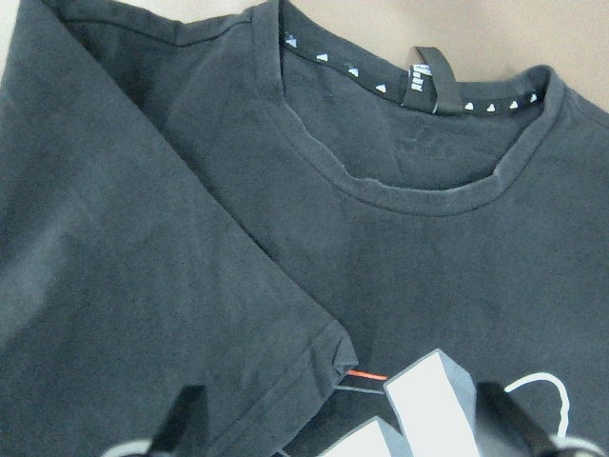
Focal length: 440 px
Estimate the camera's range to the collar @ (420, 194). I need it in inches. Approx. 11.0 inches.
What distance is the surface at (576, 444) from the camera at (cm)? Approx. 24.5 centimeters.
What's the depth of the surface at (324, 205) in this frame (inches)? Approx. 10.4 inches.
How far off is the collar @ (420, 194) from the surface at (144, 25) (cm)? Approx. 20.2 centimeters.
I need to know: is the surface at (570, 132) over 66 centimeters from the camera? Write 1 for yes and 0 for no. 0
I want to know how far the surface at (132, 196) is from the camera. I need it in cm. Approx. 23.3 centimeters.
